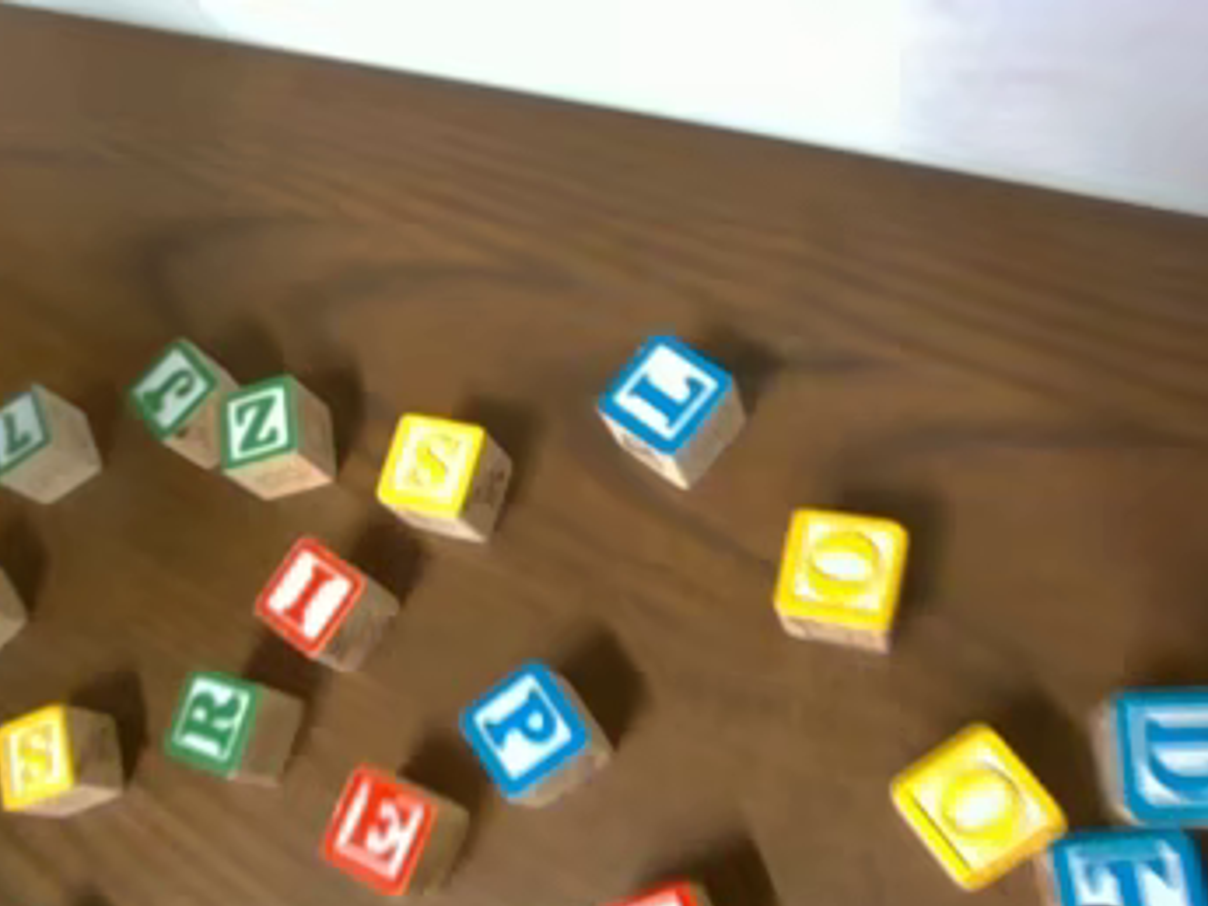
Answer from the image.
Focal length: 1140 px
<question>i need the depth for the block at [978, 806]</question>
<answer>28.1 centimetres</answer>
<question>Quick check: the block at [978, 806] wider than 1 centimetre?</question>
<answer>yes</answer>
